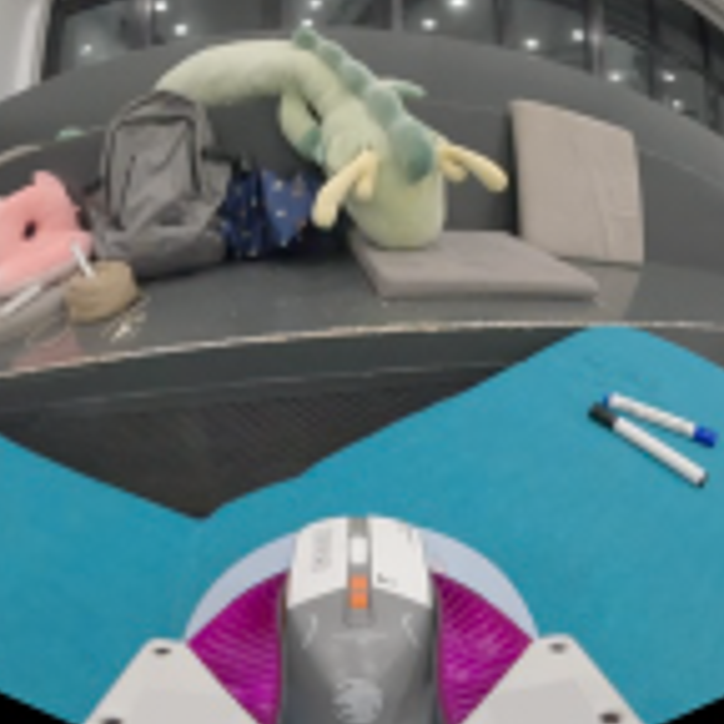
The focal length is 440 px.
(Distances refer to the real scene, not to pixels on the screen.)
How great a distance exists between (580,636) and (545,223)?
1120 millimetres

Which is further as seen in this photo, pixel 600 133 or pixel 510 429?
pixel 600 133

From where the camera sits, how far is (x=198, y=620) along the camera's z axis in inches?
8.28

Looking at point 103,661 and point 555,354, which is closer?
point 103,661

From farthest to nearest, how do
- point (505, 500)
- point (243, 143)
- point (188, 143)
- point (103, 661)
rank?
point (243, 143)
point (188, 143)
point (505, 500)
point (103, 661)

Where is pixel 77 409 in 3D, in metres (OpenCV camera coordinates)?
(-0.427, 0.060, 0.558)

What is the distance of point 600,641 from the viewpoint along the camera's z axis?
19.4 centimetres

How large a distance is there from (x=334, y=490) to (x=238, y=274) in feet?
2.223

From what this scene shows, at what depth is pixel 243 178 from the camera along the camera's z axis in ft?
3.035

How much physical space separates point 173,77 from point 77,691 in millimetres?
1364

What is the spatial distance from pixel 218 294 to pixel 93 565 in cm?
60.4

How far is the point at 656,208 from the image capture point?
1.230 m

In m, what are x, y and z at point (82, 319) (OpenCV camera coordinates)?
(-0.505, -0.091, 0.681)

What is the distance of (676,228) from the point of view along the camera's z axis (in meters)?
1.282

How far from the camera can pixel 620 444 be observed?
0.372 m

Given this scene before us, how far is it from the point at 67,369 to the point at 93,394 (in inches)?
2.18

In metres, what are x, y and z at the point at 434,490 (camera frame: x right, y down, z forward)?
(0.056, 0.098, 0.326)

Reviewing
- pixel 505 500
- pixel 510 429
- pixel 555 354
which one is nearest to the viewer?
pixel 505 500

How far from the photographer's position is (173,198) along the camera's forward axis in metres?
0.839

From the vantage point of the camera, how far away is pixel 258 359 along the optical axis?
597mm

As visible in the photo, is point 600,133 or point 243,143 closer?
point 243,143

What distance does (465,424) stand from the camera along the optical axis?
41.0 cm

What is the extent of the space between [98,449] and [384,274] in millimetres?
555
